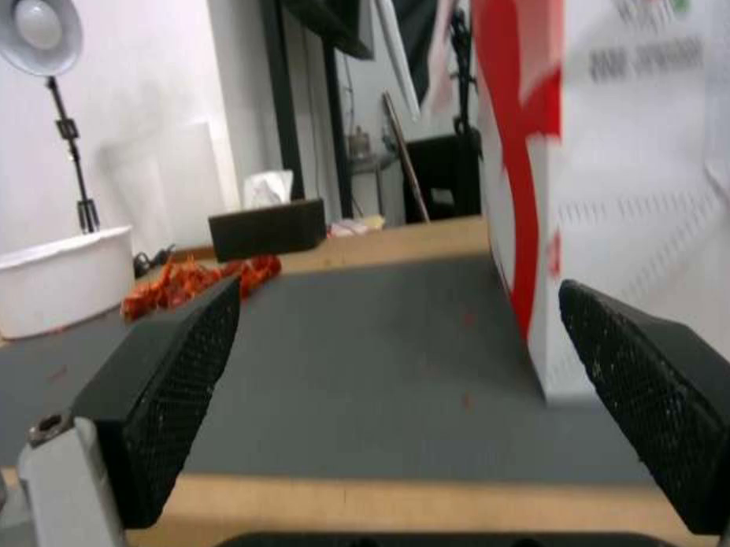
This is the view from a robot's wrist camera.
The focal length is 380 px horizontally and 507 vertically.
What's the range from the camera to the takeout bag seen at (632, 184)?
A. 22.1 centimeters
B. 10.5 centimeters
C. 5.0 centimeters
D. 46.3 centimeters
A.

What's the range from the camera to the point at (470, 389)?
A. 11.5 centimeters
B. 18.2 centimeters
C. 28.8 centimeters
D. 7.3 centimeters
C.

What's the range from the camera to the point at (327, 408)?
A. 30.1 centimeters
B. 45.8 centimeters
A.

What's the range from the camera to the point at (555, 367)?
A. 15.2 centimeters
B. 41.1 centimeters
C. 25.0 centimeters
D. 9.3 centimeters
C.

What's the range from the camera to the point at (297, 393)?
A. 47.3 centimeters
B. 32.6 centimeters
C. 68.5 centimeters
B.

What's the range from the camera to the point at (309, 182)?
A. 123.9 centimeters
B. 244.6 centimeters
A.

